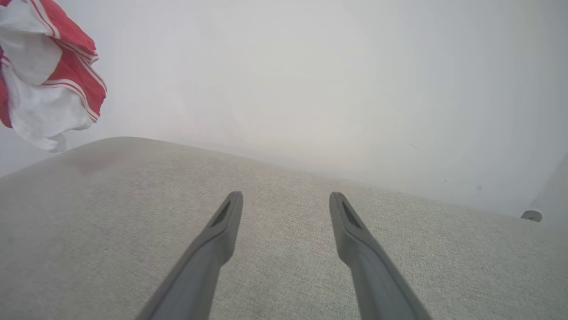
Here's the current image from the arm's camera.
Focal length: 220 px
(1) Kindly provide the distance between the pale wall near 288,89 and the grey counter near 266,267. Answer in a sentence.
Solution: The pale wall near 288,89 and the grey counter near 266,267 sit about 38.7 centimeters from each other.
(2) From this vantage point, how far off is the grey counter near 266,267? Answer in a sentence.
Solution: The estimated depth of the grey counter near 266,267 from the camera is 21.6 centimeters.
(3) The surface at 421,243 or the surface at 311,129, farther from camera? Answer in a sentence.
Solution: Checking the surface at 421,243 against the surface at 311,129, the farther from the camera turns out to be the surface at 311,129.
